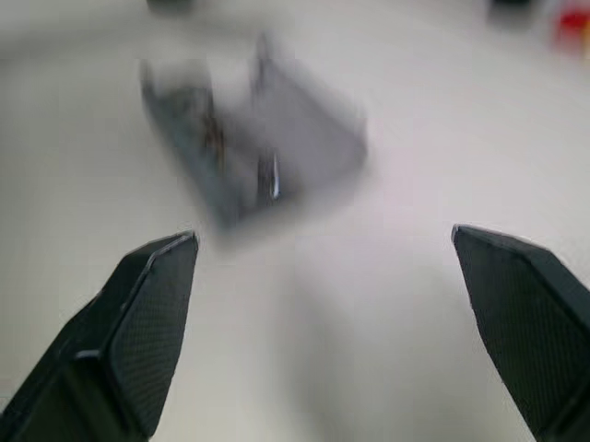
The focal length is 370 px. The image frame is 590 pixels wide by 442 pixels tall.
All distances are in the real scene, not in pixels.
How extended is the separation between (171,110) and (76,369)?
0.954 ft

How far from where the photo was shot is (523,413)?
0.070 metres

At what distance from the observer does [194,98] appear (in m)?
0.323

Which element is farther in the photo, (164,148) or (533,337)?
(164,148)

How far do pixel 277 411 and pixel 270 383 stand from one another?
0.039ft

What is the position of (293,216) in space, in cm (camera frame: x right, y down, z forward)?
(0.2, -0.2, 23.2)

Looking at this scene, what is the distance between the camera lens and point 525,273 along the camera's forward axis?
0.069m

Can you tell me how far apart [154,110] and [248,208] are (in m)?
0.146

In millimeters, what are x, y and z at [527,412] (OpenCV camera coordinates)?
(45, 37, 68)

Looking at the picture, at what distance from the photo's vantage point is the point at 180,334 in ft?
0.278

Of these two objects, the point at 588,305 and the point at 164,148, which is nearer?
the point at 588,305

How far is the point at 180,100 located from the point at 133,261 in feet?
0.925

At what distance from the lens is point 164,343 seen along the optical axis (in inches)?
2.92

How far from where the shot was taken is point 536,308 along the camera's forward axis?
6.6 centimetres

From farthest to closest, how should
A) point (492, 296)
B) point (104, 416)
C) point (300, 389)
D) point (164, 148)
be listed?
point (164, 148)
point (300, 389)
point (492, 296)
point (104, 416)

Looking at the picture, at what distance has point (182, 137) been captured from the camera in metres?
0.287

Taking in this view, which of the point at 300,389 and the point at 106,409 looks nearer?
the point at 106,409

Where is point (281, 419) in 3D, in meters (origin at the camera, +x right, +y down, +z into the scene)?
(-0.003, 0.083, 0.149)

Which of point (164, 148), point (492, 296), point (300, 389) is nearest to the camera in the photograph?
point (492, 296)

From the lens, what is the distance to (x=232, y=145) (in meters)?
0.281

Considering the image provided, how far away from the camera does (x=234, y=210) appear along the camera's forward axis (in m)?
0.234

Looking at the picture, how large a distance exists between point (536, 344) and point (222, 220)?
0.186 m

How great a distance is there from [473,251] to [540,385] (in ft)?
0.111
